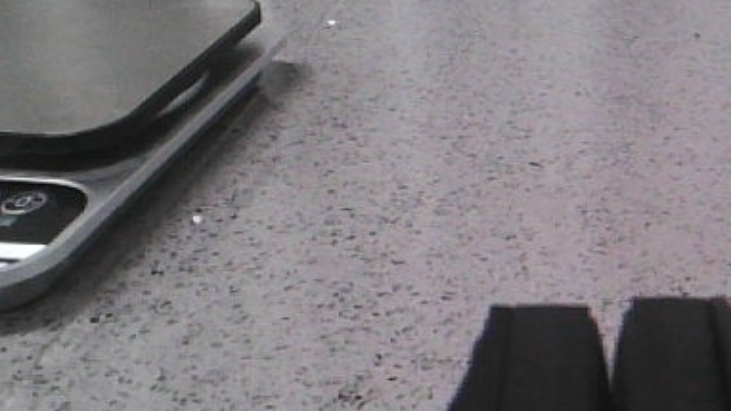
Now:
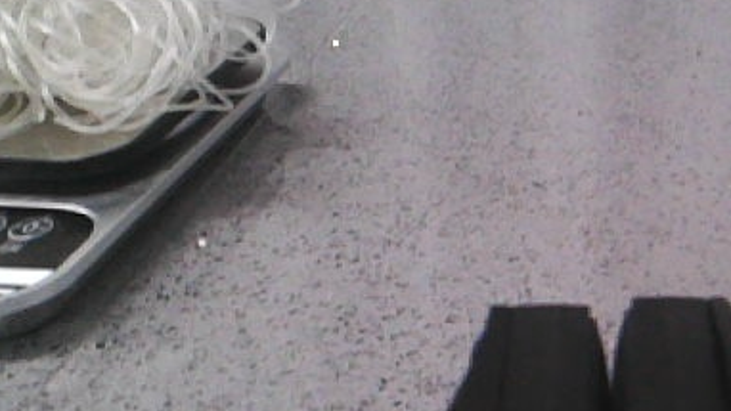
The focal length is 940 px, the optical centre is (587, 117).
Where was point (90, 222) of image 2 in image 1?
[84, 197]
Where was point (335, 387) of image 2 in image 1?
[331, 362]
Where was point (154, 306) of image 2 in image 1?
[148, 281]
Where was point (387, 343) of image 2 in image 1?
[383, 319]
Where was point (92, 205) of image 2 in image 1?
[86, 180]
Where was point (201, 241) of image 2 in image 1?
[196, 217]
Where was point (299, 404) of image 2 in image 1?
[294, 379]
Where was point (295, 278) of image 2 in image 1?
[291, 254]
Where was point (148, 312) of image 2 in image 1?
[142, 287]
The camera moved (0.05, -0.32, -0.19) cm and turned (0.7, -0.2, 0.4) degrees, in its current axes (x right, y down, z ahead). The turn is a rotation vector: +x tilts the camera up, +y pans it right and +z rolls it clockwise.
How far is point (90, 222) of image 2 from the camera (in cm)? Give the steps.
Match in image 1: (84, 197)
Lens distortion: small
Corrected for the turn = (84, 197) rotated by (-0.7, 0.2, -0.4) degrees = (88, 212)
Shift in y = 212 − 222 = -10 px
Pixels from centre = 212 − 117 = 95 px
Depth = (focal length × move down − pixels from centre × move ahead) / shift = (940 × (-0.32) − 95 × (-0.19)) / (-10) = (-300.8 − (-18.05)) / (-10) = -282.75 / (-10) = 28.3 cm
